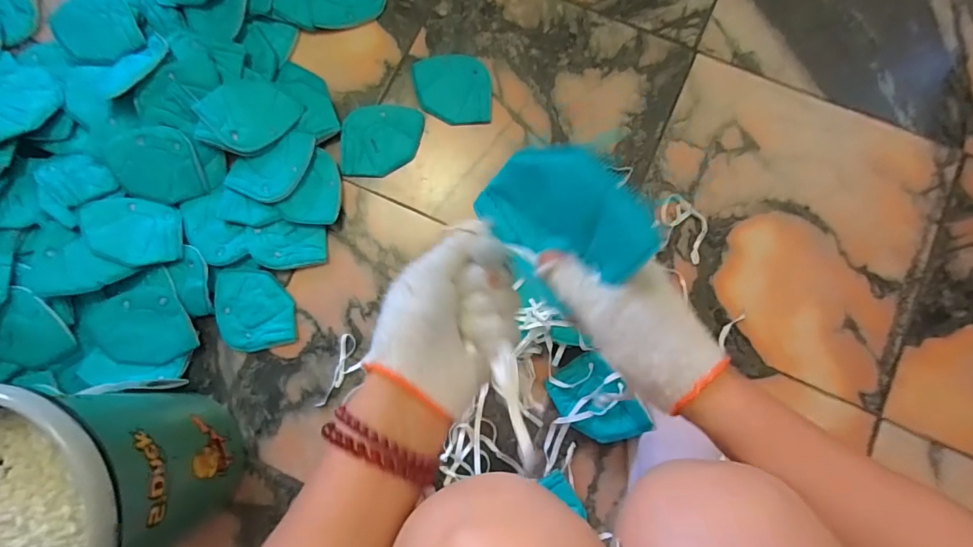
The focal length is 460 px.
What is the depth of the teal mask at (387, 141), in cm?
67.4
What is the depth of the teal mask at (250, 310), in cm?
64.1
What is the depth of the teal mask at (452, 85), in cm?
68.5
